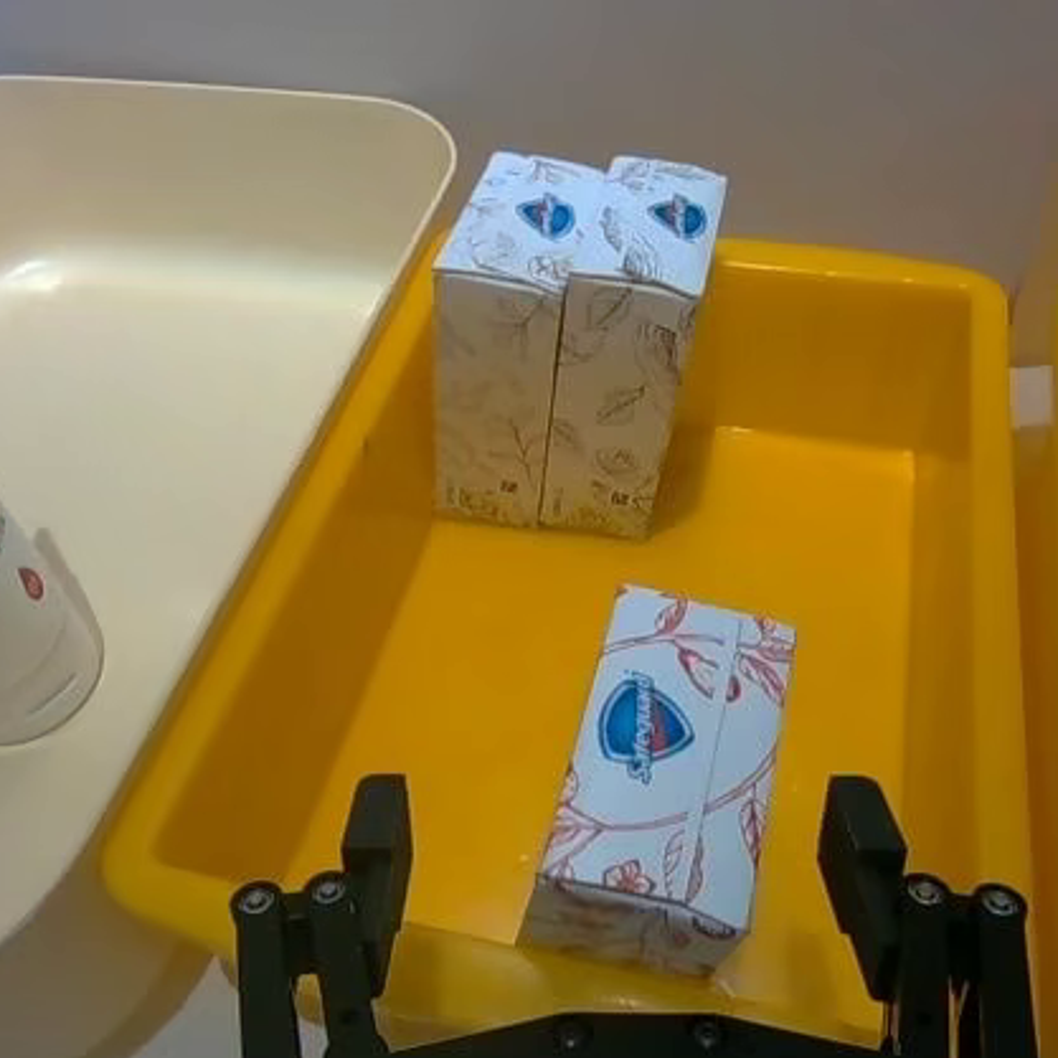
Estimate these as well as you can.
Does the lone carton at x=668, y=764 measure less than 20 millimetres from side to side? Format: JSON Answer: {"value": false}
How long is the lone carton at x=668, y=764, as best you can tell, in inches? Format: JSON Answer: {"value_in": 2.6}
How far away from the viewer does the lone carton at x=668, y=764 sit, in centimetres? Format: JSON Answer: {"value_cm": 16.9}
